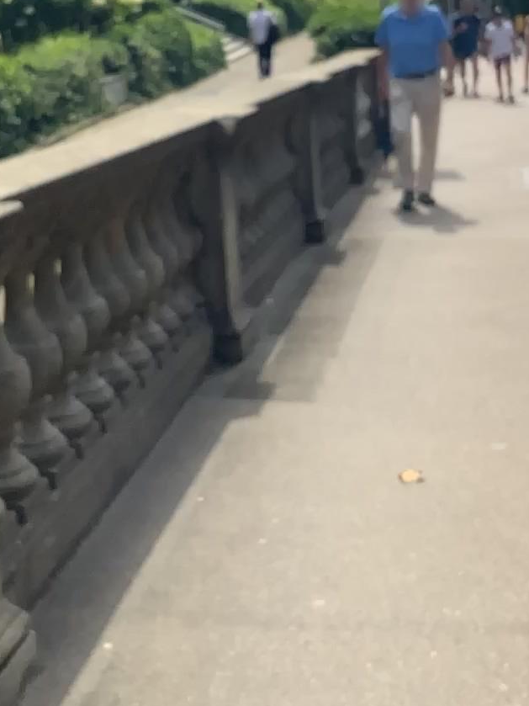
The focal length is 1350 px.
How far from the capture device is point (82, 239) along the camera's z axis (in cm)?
407

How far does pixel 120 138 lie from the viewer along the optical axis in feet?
13.3

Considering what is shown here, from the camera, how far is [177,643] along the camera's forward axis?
319cm

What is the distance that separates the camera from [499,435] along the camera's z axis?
466 centimetres

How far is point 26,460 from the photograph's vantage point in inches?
138

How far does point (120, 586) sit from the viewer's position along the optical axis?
11.4 ft

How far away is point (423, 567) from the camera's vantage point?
3621mm

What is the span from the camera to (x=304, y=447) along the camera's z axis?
4.57 meters

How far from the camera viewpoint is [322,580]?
11.6 ft
